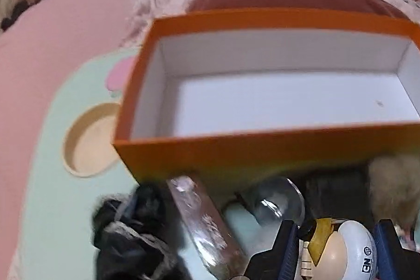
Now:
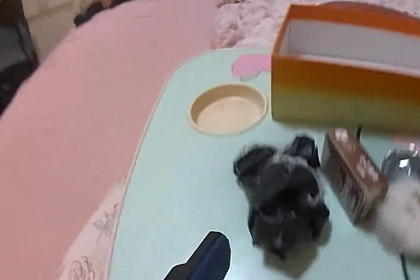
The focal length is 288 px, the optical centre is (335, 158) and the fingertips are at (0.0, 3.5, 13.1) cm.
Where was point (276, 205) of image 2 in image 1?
out of view
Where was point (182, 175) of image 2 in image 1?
[61, 231]
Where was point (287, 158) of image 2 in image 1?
[121, 228]
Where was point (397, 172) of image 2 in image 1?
[266, 213]
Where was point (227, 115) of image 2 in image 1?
[102, 142]
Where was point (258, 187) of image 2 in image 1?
[98, 265]
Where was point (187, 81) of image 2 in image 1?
[63, 109]
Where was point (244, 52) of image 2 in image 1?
[123, 56]
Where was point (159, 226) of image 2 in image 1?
out of view
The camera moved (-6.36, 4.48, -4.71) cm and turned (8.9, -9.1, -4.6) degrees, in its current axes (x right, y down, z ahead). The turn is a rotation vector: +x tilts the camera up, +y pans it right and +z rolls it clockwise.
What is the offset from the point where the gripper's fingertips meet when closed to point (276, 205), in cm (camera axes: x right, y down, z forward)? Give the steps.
Same point in image 1: out of view, so can't triangulate
Depth ≈ 15.1 cm
Right of the camera = (x − centre x) × depth ÷ focal length = (276 − 335) × 15.1 ÷ 288 = -3.1 cm
Down from the camera = (y − centre y) × depth ÷ focal length = (205 − 158) × 15.1 ÷ 288 = 2.5 cm
From the fingertips = (right, down, depth) − fingertips = (-3.1, 2.5, 15.1) − (0.0, 3.5, 13.1) = (-3.1, -1.0, 2.0) cm
Between the fingers? no
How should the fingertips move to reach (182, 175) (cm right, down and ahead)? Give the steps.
Same point in image 1: (61, 231)
Lens distortion: too large to triangulate
Depth ≈ 19.6 cm
Right of the camera ≈ -11.6 cm
Down from the camera ≈ 1.2 cm
From the fingertips = (right, down, depth) − fingertips = (-11.6, 1.2, 19.6) − (0.0, 3.5, 13.1) = (-11.6, -2.3, 6.5) cm
Between the fingers? no
